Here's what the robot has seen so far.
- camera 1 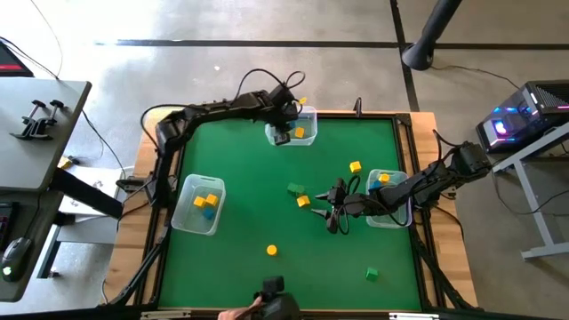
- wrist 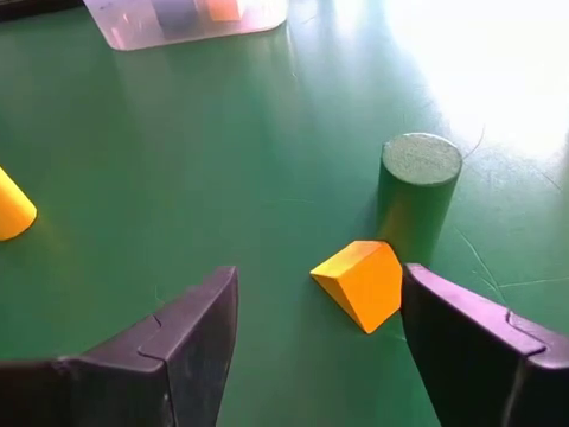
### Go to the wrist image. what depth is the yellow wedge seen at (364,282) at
0.167 m

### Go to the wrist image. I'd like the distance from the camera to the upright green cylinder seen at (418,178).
0.143 m

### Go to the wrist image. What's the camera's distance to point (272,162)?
0.247 m

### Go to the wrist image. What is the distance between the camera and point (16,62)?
0.385 m

